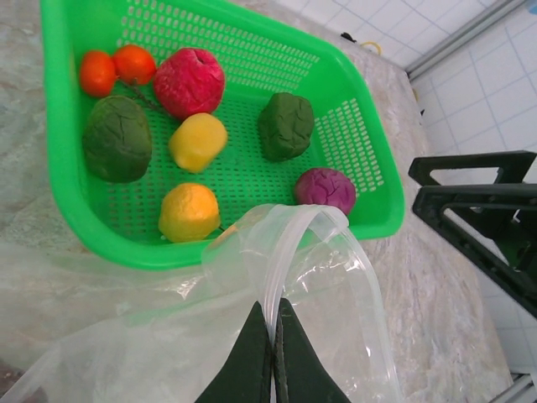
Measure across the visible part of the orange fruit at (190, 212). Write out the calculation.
Actual span ≈ 5.1 cm
Edge pixels: (161, 212), (218, 212)
Apparent span = 218 - 161 = 57 px
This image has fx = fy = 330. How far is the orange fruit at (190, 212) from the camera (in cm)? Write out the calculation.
Depth = focal length * actual span / apparent span = 330 * 5.1 / 57 = 29.5 cm
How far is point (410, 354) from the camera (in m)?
0.466
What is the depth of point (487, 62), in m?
0.733
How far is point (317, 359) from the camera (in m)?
0.062
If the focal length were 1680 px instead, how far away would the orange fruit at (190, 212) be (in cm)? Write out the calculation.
Depth = focal length * actual span / apparent span = 1680 * 5.1 / 57 = 150.3 cm
